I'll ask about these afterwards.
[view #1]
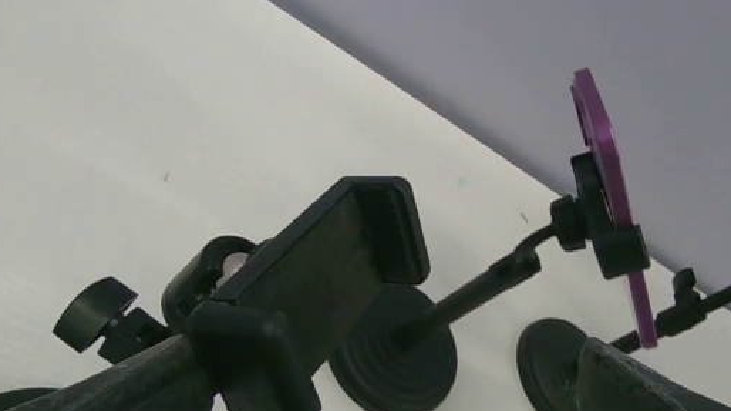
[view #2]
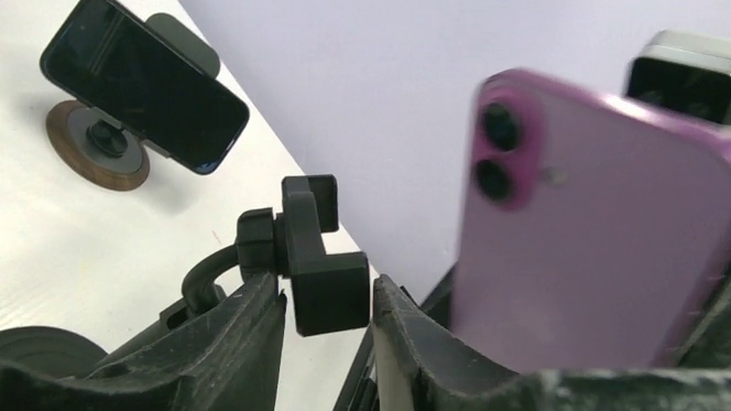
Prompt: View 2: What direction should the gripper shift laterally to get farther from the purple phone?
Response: left

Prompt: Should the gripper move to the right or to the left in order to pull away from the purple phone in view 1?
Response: left

